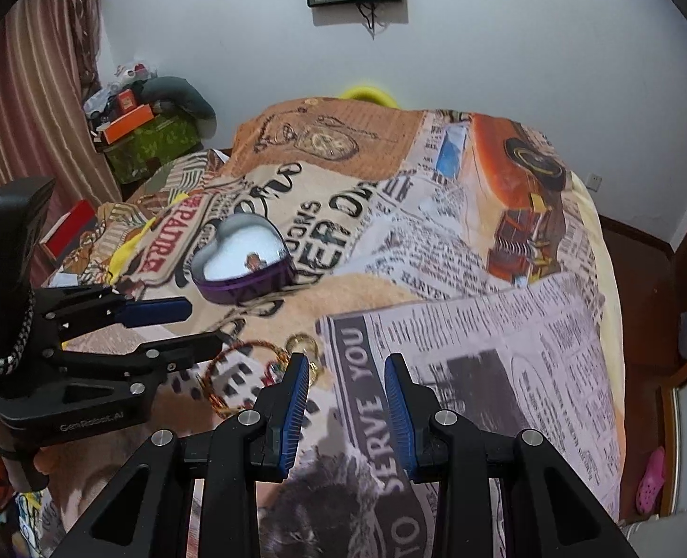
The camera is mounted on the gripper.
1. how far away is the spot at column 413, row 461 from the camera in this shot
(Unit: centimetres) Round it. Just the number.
6
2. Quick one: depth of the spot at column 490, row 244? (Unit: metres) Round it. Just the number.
0.34
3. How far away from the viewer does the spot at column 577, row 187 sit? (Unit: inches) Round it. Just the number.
17
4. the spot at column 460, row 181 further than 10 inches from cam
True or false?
true
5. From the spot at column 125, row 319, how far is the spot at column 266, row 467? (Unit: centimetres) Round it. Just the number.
16
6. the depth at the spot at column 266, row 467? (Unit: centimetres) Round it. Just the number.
6
